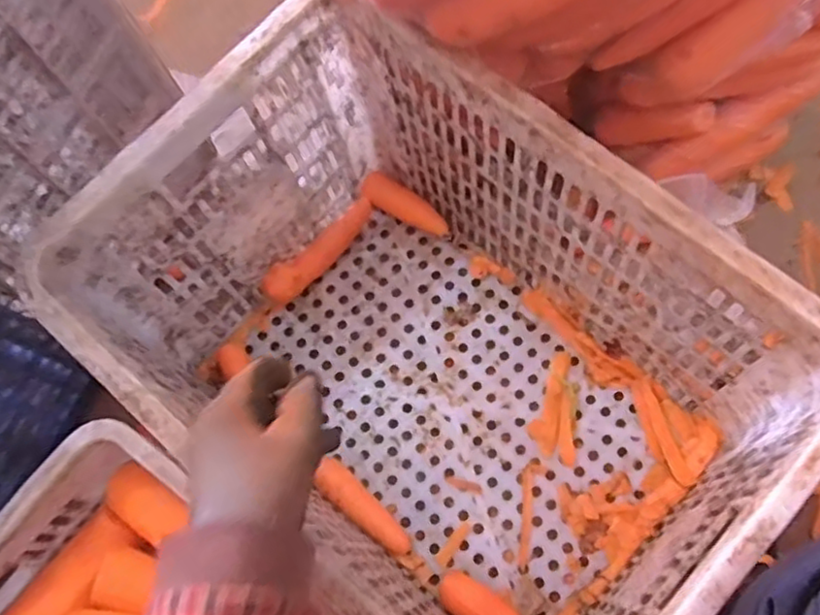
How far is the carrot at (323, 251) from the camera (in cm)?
72.9
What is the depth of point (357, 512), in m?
0.658
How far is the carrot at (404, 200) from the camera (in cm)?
74.1
